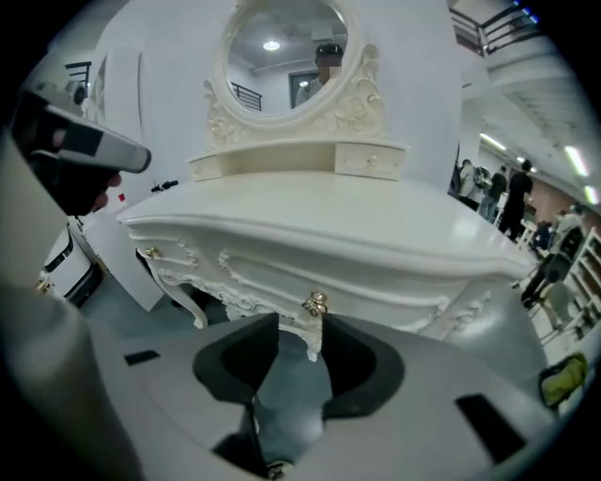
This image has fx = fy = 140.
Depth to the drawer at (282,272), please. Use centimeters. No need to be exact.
16 centimeters.
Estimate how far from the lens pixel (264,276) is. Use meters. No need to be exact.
0.18 meters.
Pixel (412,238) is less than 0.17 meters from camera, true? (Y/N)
Y.
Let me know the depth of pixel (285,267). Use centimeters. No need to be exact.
14 centimeters.
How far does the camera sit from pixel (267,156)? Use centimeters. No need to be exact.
43 centimeters.
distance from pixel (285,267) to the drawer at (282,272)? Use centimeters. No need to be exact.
2 centimeters.
